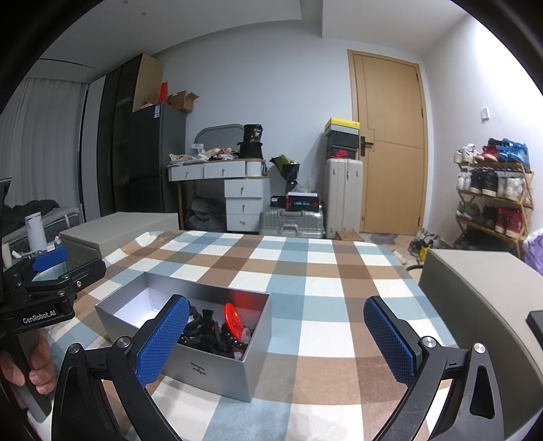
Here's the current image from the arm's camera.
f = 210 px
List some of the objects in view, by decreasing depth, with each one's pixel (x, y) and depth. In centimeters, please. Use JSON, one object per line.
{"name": "white drawer cabinet", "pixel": [241, 222], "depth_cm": 182.5}
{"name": "cardboard box", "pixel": [183, 101], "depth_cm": 181.2}
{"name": "white drawer cabinet", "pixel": [193, 171], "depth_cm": 172.7}
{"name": "white drawer cabinet", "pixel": [226, 169], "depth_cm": 167.6}
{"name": "wooden door", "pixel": [388, 92], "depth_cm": 163.9}
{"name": "white suitcase", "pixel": [343, 183], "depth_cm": 154.9}
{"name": "silver suitcase", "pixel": [276, 222], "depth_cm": 151.8}
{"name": "yellow box", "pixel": [332, 120], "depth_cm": 150.4}
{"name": "red plastic disc", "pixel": [234, 323], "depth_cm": 19.6}
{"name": "gray open box", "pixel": [122, 312], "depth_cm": 19.3}

